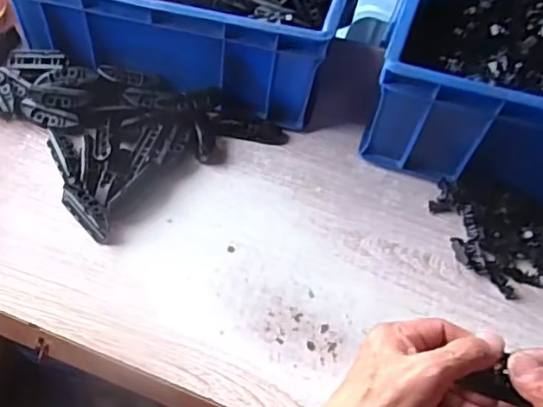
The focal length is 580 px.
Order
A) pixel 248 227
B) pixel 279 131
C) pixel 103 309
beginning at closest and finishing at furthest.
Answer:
pixel 103 309
pixel 248 227
pixel 279 131

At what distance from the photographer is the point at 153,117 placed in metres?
0.603

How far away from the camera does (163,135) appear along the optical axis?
0.585 metres

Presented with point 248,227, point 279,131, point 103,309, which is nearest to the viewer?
point 103,309

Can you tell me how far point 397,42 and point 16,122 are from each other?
389 millimetres

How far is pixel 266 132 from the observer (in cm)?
61.1

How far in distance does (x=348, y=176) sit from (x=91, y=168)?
0.255 meters

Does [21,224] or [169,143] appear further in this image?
[169,143]

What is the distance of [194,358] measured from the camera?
475mm

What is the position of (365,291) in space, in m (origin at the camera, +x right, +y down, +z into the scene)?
(0.079, 0.078, 0.533)

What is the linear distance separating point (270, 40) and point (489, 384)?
1.090 ft

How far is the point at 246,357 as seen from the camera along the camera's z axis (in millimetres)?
482

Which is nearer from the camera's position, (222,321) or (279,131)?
(222,321)

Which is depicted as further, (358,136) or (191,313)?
(358,136)

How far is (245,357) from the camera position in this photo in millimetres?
483

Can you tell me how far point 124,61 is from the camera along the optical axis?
0.623 m

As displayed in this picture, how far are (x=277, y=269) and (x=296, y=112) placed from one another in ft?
0.575

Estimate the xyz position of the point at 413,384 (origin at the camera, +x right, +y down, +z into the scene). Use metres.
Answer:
(0.087, 0.116, 0.388)

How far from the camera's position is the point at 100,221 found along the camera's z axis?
526 millimetres

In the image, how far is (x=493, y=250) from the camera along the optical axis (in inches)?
22.49

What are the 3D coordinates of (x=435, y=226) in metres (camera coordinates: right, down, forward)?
(0.147, 0.023, 0.583)

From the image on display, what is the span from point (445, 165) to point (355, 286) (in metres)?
0.162

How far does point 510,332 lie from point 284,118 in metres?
0.287
